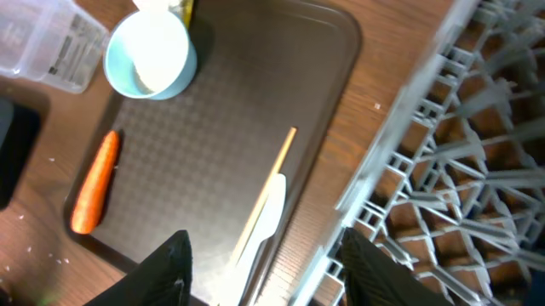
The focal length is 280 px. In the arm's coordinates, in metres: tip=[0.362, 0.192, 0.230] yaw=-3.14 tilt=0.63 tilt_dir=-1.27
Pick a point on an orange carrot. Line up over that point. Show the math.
Orange carrot: at (88, 209)
Going straight down, the gripper lands at: (313, 215)
Gap right in the picture ~ -0.291 m
Gap up in the picture ~ 0.001 m
Picture right, in the arm's axes = (cos(yaw), sin(yaw)) = (cos(-3.14), sin(-3.14)) = (-1.000, -0.002)
Picture up, in the arm's axes = (-sin(yaw), cos(yaw)) = (0.002, -1.000)
Move = gap right * picture right + gap up * picture up = -0.291 * (-1.000, -0.002) + 0.001 * (0.002, -1.000) = (0.291, 0.000) m
New position = tip + move = (0.362, 0.192) + (0.291, 0.000) = (0.653, 0.192) m
Distance to move = sqrt(0.291**2 + 0.000**2) = 0.291 m
Lined up already (within 0.02 m)? 0.291 >= 0.02, so no
